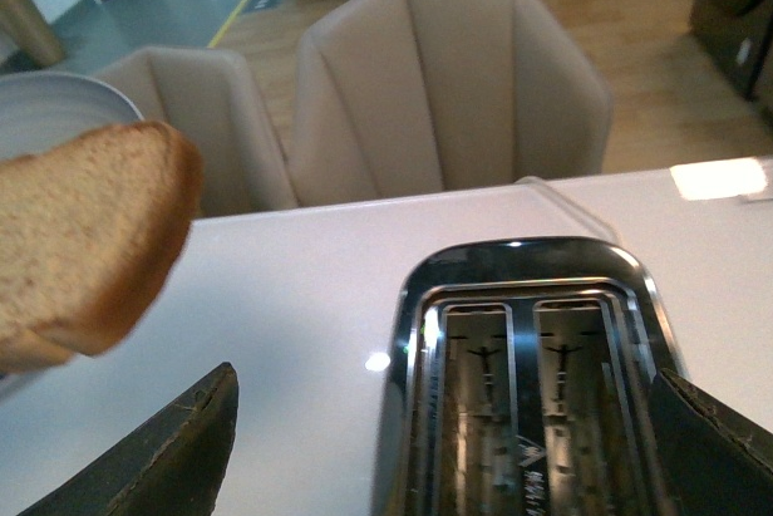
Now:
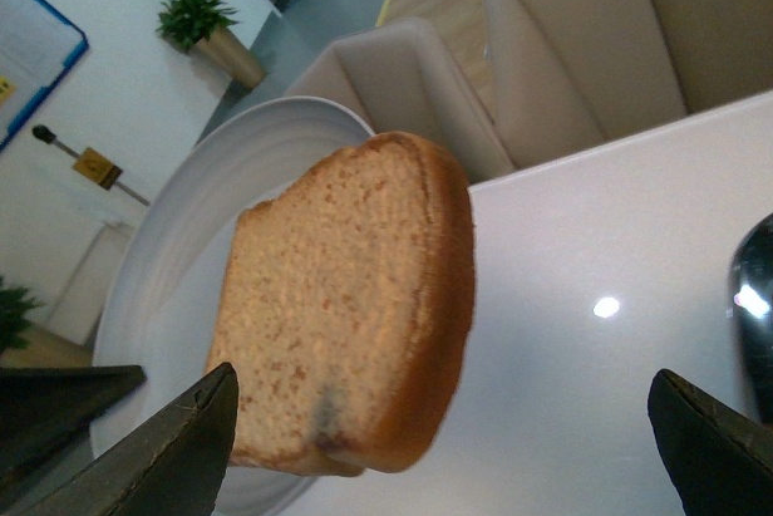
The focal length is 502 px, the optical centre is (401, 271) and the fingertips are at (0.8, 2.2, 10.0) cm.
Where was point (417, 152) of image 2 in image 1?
[168, 137]
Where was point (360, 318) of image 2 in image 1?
[93, 242]
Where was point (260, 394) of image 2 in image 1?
out of view
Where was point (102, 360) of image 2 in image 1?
out of view
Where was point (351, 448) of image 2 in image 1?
[63, 327]
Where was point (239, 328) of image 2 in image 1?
out of view
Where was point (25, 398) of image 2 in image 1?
out of view
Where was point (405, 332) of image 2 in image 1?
[126, 248]
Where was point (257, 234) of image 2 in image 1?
[13, 180]
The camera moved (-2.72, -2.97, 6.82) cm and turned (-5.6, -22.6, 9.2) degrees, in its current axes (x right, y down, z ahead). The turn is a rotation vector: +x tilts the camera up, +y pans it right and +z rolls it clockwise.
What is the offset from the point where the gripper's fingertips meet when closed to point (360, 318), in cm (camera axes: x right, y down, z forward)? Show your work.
Same point in image 1: (93, 242)
Lens distortion: small
Without the rotation = (93, 242) rotated by (5.6, 22.6, -9.2) degrees = (316, 228)
Disparity in y = 228 − 318 = -90 px
Pixels from centre = 228 − 271 = -43 px
Depth = (focal length × move down − pixels from centre × move ahead) ÷ disparity = (502 × (-2.97) − (-43) × 6.82) ÷ (-90) = (-1490.94 − (-293.26)) ÷ (-90) = -1197.68 ÷ (-90) = 13.3 cm
Right of the camera = (x − centre x) × depth ÷ focal length = (360 − 401) × 13.3 ÷ 502 = -1.1 cm
Down from the camera = (y − centre y) × depth ÷ focal length = (318 − 271) × 13.3 ÷ 502 = 1.2 cm
Offset = (right, down, depth) − fingertips = (-1.1, 1.2, 13.3) − (0.8, 2.2, 10.0) = (-1.9, -1.0, 3.3) cm
If I closed now, would that point be between the fingertips? no
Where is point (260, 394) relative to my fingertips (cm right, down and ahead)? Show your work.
Same point in image 1: out of view, so can't triangulate
Depth by eye ≈ 16.2 cm
Right of the camera = (x − centre x) × depth ÷ focal length = (260 − 401) × 16.2 ÷ 502 = -4.6 cm
Down from the camera = (y − centre y) × depth ÷ focal length = (394 − 271) × 16.2 ÷ 502 = 4.0 cm
Offset = (right, down, depth) − fingertips = (-4.6, 4.0, 16.2) − (0.8, 2.2, 10.0) = (-5.4, 1.8, 6.2) cm
If I closed now, would that point be between the fingertips? no
